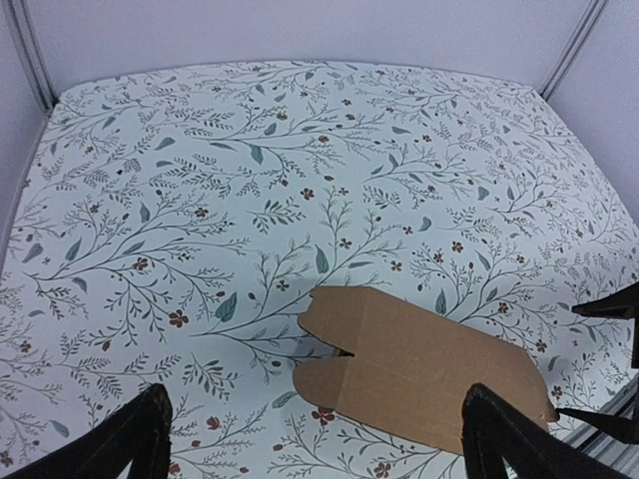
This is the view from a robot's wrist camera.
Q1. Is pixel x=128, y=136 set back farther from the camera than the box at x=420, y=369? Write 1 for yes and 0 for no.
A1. 1

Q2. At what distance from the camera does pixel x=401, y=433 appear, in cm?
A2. 18.1 cm

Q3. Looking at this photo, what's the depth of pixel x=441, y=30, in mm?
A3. 582 mm

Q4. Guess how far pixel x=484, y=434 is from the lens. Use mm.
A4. 79 mm

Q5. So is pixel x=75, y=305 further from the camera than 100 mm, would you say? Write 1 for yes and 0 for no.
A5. 1

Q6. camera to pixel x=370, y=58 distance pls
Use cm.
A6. 62.0 cm

